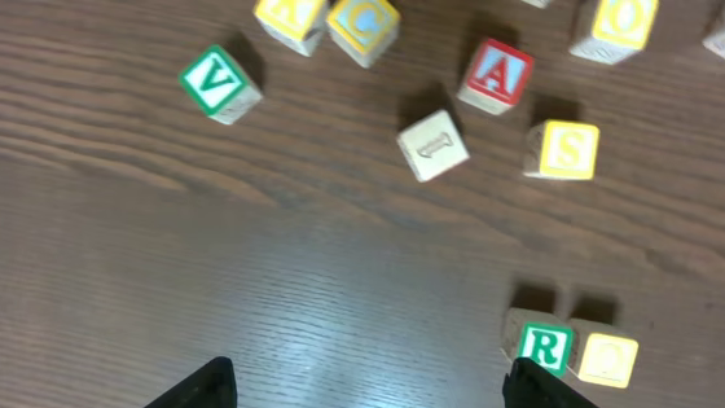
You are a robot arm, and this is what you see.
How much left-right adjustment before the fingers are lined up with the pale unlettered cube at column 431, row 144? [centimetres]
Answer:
3.7 right
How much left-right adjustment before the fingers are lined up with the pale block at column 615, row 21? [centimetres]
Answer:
13.6 right
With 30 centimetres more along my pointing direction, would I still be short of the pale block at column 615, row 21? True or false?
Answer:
false
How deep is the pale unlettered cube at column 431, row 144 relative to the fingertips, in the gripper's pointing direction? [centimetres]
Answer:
16.3
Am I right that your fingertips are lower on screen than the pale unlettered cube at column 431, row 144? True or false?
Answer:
true
